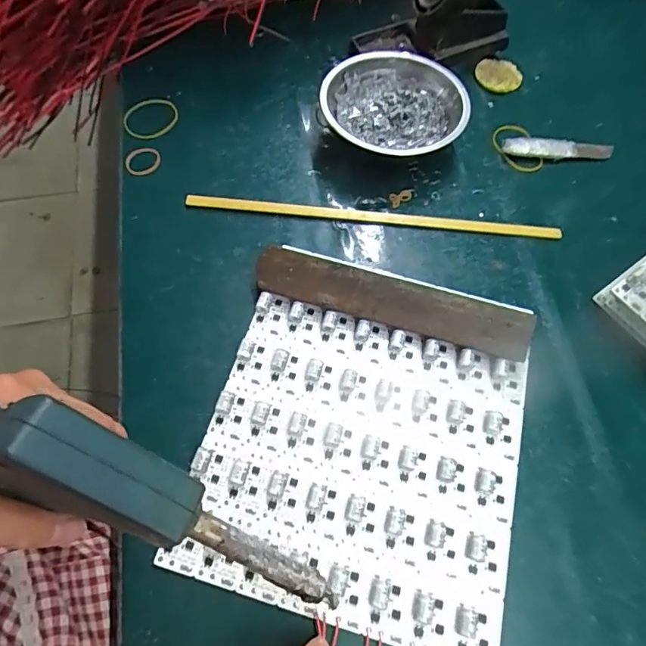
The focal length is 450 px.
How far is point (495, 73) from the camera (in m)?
0.466
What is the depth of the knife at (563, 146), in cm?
42.2
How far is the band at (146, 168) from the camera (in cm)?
40.5
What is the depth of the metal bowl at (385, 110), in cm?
41.5
